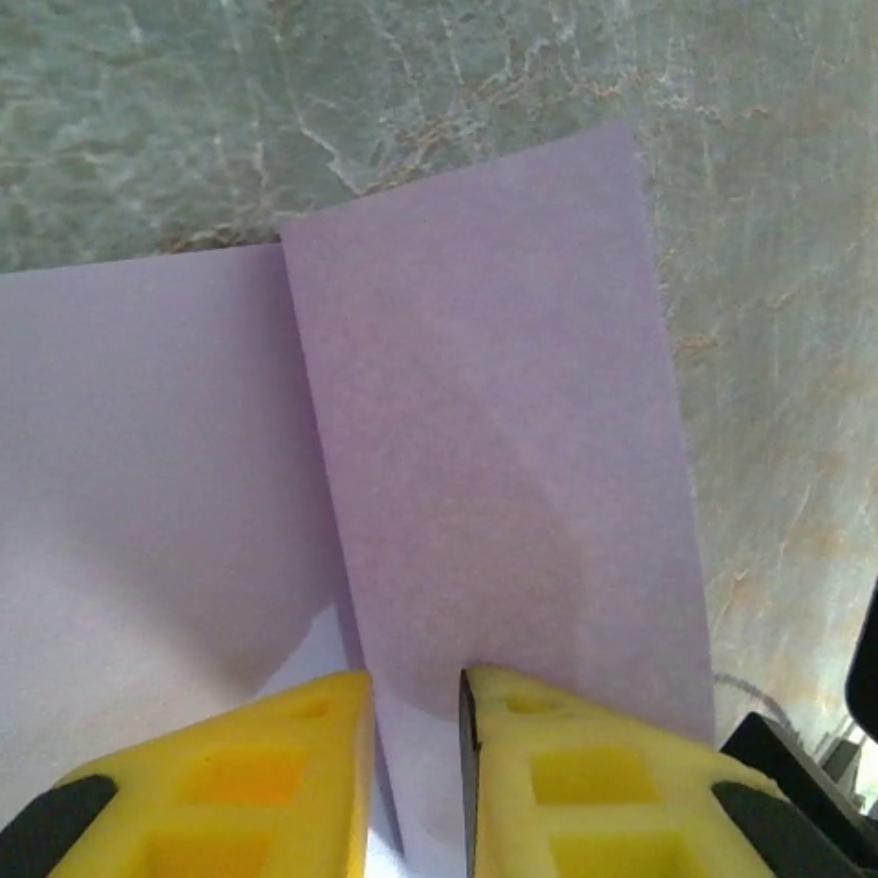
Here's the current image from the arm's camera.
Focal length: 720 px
Measure the gap from the fingertips to the paper at (x=481, y=311). Answer in meters. Return JSON.
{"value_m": 0.052}
